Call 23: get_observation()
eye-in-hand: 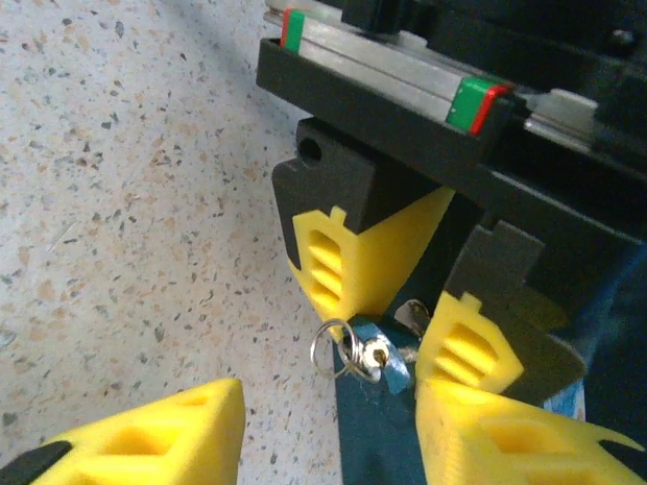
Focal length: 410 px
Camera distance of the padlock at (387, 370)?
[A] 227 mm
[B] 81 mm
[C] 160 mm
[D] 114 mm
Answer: [D]
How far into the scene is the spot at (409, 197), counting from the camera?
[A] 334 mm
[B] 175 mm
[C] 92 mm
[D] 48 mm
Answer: [C]
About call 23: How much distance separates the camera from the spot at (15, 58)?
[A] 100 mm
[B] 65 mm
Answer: [A]
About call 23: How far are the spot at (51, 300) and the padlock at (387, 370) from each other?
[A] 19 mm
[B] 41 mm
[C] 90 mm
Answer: [C]
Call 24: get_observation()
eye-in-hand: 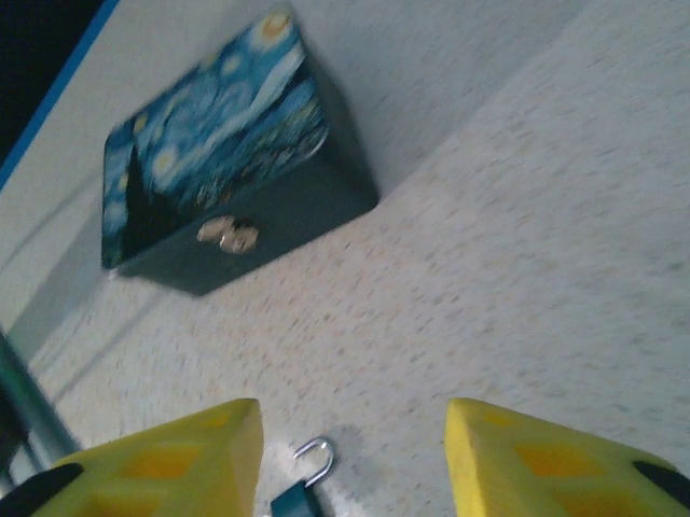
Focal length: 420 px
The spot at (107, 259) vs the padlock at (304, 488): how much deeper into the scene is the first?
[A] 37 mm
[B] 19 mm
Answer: [A]
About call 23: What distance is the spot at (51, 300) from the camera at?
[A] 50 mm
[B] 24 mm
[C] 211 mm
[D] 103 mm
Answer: [D]
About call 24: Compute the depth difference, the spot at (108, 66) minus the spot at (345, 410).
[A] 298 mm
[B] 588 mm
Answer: [A]
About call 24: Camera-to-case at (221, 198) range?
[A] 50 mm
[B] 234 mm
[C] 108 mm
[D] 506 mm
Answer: [B]
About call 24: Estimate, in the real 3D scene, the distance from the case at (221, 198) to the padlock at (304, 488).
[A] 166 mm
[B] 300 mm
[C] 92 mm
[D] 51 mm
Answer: [A]
